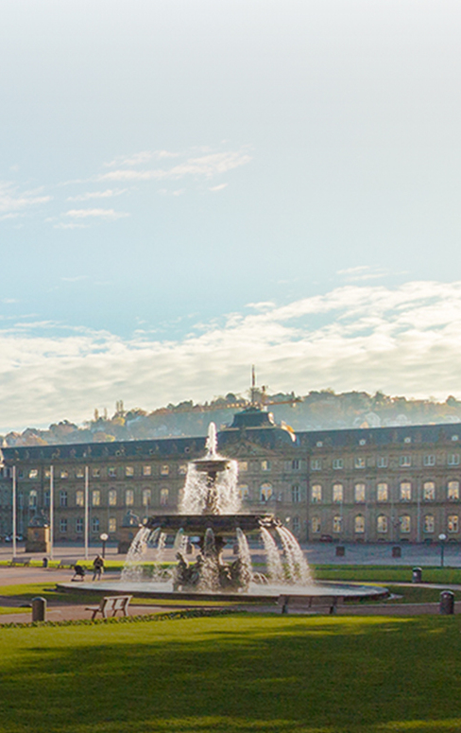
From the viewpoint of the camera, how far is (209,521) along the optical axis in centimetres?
3668

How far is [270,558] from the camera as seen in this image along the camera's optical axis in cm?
4891

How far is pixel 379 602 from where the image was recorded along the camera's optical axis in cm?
3398

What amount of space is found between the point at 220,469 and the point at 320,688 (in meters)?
25.6

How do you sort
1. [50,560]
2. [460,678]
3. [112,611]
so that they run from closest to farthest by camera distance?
1. [460,678]
2. [112,611]
3. [50,560]

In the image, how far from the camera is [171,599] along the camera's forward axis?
111ft

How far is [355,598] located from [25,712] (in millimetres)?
22953

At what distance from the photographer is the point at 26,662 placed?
16240 millimetres

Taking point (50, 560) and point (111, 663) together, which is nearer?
point (111, 663)

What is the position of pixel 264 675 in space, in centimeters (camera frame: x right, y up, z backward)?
(56, -506, -1533)

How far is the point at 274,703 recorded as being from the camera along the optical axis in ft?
43.5

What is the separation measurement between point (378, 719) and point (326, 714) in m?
0.69

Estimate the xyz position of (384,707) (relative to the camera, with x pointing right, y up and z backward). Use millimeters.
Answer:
(2163, -4781, -13140)

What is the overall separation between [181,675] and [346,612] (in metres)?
15.1

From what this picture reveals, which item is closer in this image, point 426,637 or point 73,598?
point 426,637

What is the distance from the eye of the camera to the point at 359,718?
491 inches

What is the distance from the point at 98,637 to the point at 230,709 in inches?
312

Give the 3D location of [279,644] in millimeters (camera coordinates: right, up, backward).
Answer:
(1003, -5737, -19333)

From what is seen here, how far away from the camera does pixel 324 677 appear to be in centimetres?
1525

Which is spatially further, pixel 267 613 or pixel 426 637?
pixel 267 613

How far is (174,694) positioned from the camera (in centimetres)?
1364

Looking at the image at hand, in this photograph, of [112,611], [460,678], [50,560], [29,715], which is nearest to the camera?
[29,715]

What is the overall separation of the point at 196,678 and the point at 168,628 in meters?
7.48
